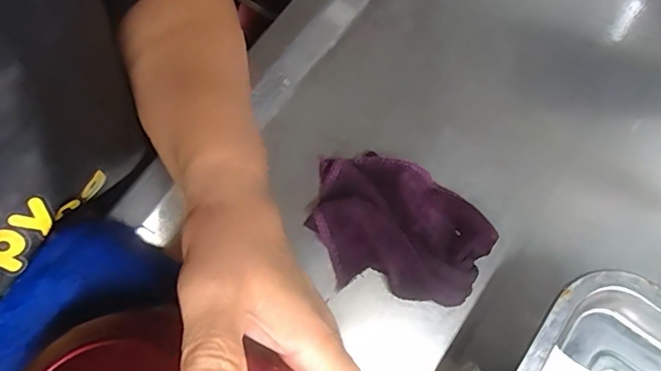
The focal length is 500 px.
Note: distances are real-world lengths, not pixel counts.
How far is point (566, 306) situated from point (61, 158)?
0.864ft

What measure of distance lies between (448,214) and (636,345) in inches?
4.92

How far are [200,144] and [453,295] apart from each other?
0.175 meters

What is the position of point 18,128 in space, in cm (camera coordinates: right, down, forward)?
(-13.3, -2.4, 21.4)

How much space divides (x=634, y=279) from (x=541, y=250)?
28.8cm

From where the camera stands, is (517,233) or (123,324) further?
(517,233)

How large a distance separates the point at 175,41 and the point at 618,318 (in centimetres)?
29.1

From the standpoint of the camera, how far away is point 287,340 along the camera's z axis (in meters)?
0.203

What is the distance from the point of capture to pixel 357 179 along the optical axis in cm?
32.5

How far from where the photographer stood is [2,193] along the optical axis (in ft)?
0.733

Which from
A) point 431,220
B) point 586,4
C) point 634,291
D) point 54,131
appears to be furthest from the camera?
point 586,4

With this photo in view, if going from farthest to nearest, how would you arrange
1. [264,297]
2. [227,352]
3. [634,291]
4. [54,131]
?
[634,291], [54,131], [264,297], [227,352]

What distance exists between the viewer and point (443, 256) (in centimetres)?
30.6

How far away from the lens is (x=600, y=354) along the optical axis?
0.273 meters

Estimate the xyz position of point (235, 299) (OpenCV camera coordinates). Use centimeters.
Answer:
(-3.6, 4.3, 18.9)

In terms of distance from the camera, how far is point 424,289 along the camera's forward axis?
30.9 cm

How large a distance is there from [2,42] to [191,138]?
87 mm

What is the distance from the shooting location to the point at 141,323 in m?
0.208

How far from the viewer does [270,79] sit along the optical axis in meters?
0.363

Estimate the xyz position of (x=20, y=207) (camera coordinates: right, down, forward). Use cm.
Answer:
(-14.4, 1.0, 23.3)

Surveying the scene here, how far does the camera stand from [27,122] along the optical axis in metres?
0.216

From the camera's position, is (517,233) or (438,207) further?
(517,233)

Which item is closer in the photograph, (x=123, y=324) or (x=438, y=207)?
(x=123, y=324)
